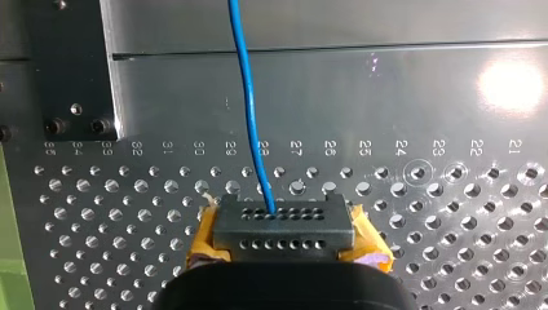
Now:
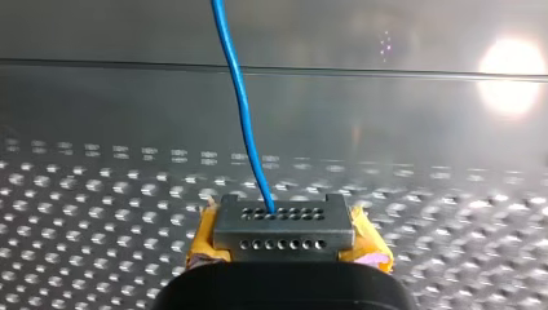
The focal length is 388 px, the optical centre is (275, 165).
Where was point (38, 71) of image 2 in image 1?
[271, 61]
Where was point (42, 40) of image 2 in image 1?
[280, 25]
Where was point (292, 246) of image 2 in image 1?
moved
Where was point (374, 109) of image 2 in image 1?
out of view
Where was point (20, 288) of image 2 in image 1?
out of view
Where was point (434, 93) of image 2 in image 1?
out of view
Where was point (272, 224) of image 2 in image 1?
moved
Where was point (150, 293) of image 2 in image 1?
hidden
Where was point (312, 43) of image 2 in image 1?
out of view
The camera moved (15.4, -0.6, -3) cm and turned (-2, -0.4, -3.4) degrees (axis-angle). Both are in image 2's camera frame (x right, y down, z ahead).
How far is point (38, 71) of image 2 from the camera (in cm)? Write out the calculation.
Same point in image 1: (271, 61)
Lens distortion: small
Corrected for the turn = (271, 61) rotated by (2, 0.4, 3.4) degrees = (280, 46)
Disparity in x = 280 - 38 = 242 px
Pixels from centre = 280 - 275 = 5 px
Depth = (focal length × move right - pixels from centre × move ahead) / disparity = (388 × 15.4 - 5 × (-3)) / 242 = (5975.2 - (-15)) / 242 = 5990.2 / 242 = 24.8 cm
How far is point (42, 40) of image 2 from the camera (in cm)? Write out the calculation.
Same point in image 1: (280, 25)
Lens distortion: small
Corrected for the turn = (280, 25) rotated by (2, 0.4, 3.4) degrees = (292, 10)
Disparity in x = 292 - 42 = 250 px
Pixels from centre = 292 - 275 = 17 px
Depth = (focal length × move right - pixels from centre × move ahead) / disparity = (388 × 15.4 - 17 × (-3)) / 250 = (5975.2 - (-51)) / 250 = 6026.2 / 250 = 24.1 cm
